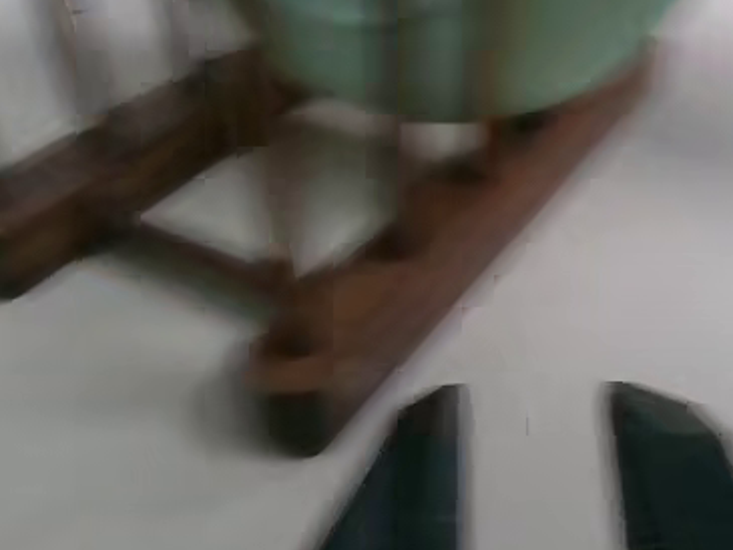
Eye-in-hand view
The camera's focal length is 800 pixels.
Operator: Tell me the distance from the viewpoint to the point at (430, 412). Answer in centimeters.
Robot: 8.9 centimeters, roughly.
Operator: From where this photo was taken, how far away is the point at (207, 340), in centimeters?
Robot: About 20.4 centimeters from the camera.
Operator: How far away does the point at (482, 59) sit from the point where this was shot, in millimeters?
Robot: 193 millimeters from the camera.
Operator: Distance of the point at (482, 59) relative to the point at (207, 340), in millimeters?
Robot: It comes to 97 millimeters.
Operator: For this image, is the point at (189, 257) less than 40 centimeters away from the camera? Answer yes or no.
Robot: Yes.
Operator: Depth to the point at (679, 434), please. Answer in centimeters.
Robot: I'd say 7.7 centimeters.
